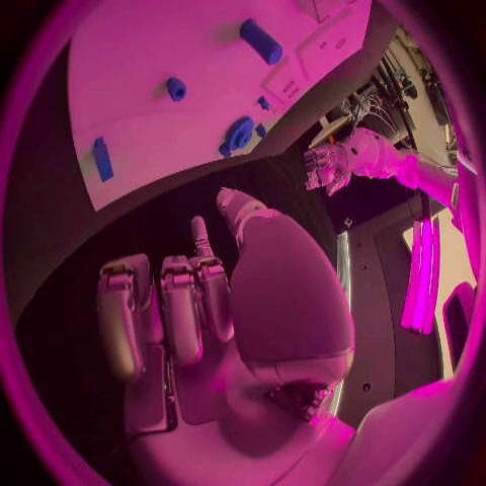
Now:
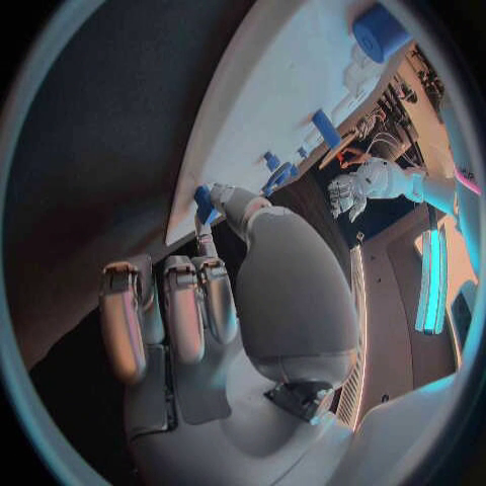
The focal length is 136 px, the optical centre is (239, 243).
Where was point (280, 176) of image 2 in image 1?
[236, 129]
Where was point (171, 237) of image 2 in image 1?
[97, 200]
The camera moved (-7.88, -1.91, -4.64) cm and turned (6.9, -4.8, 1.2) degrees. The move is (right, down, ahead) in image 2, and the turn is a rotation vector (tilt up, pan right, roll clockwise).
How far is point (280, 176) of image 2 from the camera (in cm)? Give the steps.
Match in image 1: (236, 129)
Lens distortion: too large to triangulate
Estimated depth ≈ 27.0 cm
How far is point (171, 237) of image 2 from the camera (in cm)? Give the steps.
Match in image 1: (97, 200)
Lens distortion: too large to triangulate
Estimated depth ≈ 18.3 cm
